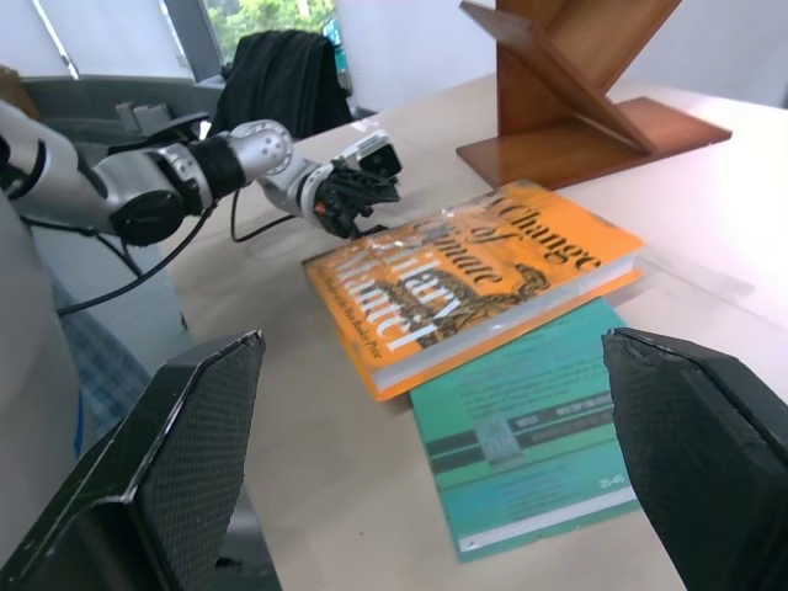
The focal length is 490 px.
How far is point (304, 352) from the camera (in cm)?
40.8
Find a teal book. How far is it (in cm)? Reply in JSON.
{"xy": [515, 425], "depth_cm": 29.4}
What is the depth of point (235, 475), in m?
0.084
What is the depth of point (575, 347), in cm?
33.0
